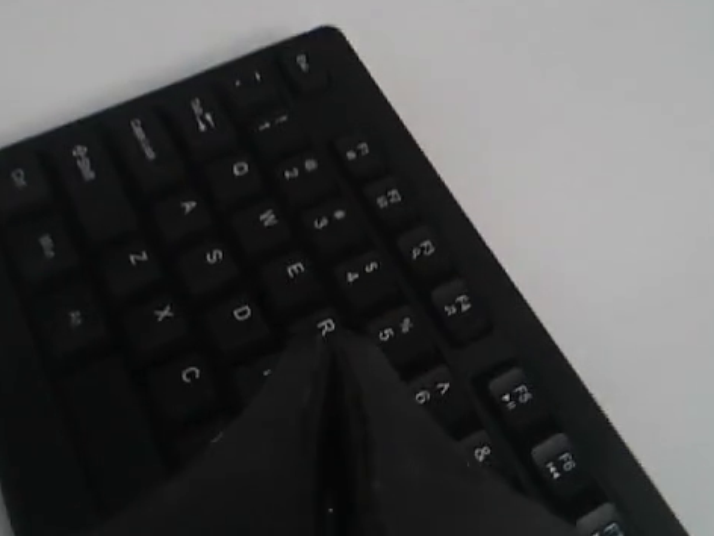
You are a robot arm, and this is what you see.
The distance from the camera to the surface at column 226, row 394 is 19.6 cm.
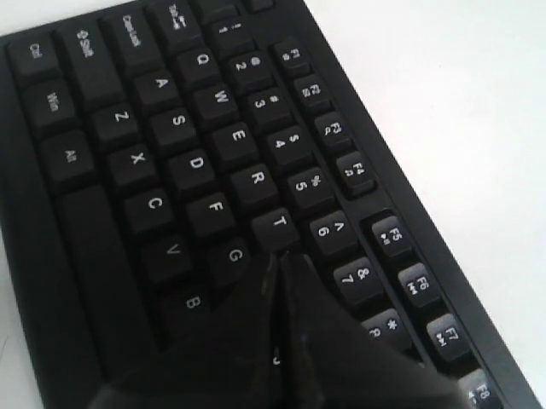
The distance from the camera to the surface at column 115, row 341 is 13.4 cm.
